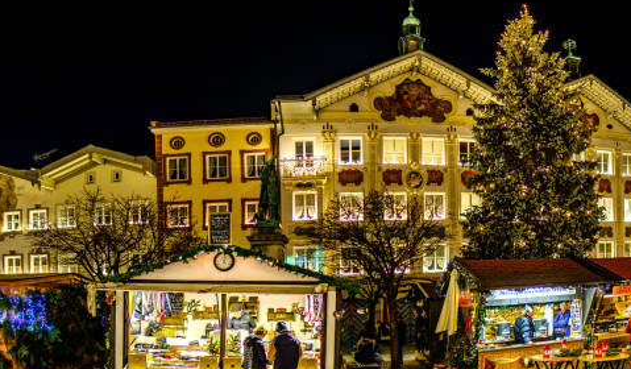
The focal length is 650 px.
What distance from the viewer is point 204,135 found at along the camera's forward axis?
3331cm

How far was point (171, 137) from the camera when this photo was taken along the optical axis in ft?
110

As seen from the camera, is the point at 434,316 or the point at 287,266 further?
the point at 434,316

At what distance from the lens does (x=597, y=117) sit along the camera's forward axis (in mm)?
35150

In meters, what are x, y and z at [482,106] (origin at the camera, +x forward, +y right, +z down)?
(24.36, 6.24, -2.92)

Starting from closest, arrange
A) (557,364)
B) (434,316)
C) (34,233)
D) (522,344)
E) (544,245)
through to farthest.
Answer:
(557,364)
(522,344)
(434,316)
(544,245)
(34,233)

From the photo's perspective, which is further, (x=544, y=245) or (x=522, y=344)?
(x=544, y=245)

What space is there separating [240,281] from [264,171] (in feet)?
21.2

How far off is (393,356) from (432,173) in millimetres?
18052

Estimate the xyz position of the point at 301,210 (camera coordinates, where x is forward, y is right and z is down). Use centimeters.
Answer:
(3145, -70, 124)

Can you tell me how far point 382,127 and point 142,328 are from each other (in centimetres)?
2006

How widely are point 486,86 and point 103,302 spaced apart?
73.0 feet

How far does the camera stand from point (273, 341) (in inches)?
475

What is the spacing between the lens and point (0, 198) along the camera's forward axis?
3673 cm

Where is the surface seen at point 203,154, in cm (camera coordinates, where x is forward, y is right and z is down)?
(3323, -570, -151)

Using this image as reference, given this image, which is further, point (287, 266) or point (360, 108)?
point (360, 108)

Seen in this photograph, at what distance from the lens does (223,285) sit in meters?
13.2

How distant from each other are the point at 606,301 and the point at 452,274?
159 inches

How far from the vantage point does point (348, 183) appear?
31.2 metres

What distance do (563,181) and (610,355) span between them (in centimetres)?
1203

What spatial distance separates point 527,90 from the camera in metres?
22.9

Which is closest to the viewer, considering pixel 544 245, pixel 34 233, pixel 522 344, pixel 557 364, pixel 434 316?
pixel 557 364

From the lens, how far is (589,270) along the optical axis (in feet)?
50.6
